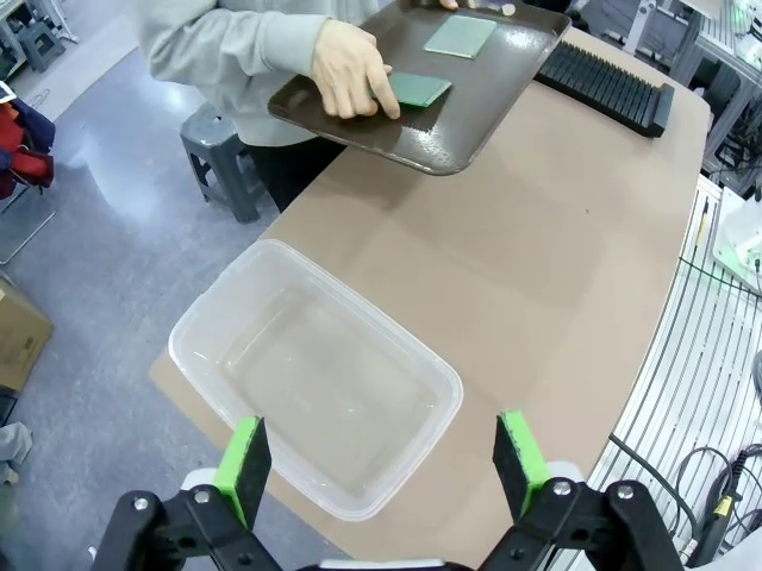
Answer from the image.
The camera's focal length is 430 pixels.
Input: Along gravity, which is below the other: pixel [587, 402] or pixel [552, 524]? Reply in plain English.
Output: Pixel [587, 402] is lower.
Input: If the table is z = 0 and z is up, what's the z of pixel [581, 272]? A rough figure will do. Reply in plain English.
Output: Its height is 0mm.
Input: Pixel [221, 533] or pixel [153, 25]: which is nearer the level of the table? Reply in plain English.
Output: Pixel [153, 25] is lower.
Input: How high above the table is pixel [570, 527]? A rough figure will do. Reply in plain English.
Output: Its height is 456mm.
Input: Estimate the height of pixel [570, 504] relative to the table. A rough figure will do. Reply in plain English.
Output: It's 453mm up.
